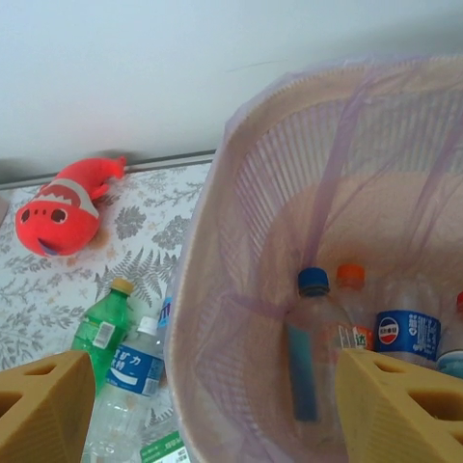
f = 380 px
Give the lateral move that would center the gripper on the blue cap.
(A) right 103 millimeters
(B) left 103 millimeters
Answer: A
How far is the green bottle from my fingertips?
(A) 430 millimeters
(B) 668 millimeters
(C) 277 millimeters
(D) 1037 millimeters
Answer: A
Suppose you drive the end effector forward by 390 millimeters. Would you still come up short of the blue cap?
(A) Yes
(B) No
Answer: B
